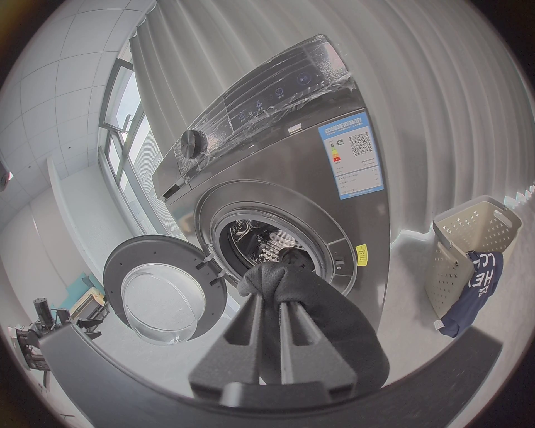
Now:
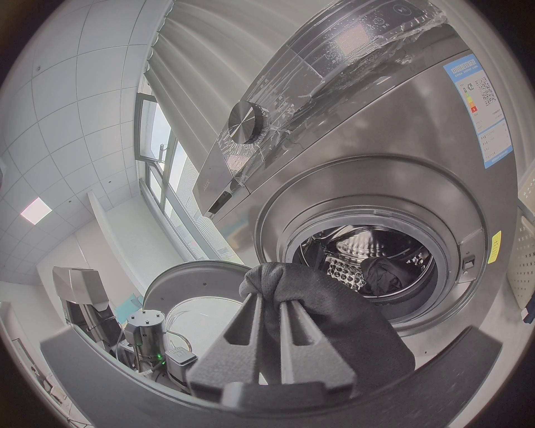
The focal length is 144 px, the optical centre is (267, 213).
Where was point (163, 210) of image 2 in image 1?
[119, 183]
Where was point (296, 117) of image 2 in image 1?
[218, 150]
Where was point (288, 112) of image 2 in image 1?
[215, 145]
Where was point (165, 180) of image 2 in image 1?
[125, 152]
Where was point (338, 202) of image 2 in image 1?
[243, 204]
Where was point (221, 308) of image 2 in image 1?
[168, 274]
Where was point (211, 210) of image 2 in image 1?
[164, 195]
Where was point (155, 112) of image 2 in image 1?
[128, 80]
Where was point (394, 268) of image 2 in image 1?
[302, 257]
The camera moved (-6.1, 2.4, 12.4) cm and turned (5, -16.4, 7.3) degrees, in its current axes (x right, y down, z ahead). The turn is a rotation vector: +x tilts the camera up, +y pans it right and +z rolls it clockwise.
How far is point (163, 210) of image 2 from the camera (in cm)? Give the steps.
Match in image 1: (119, 183)
Lens distortion: too large to triangulate
Depth ≈ 299.3 cm
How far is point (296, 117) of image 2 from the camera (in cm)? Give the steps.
Match in image 1: (218, 150)
Lens distortion: too large to triangulate
Depth ≈ 14.2 cm
